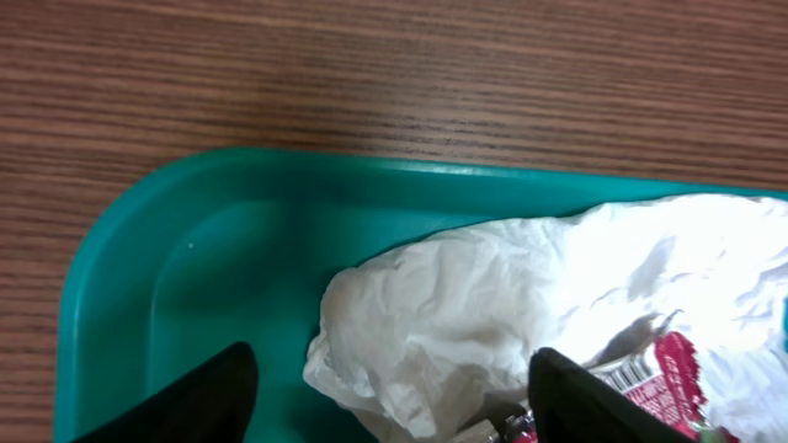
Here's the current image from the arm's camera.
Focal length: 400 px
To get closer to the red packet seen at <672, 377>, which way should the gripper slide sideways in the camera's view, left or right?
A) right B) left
A
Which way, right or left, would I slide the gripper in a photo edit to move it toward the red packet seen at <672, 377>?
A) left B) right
B
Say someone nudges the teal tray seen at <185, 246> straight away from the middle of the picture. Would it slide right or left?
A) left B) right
A
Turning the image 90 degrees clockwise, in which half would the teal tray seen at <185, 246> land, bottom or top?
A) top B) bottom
A
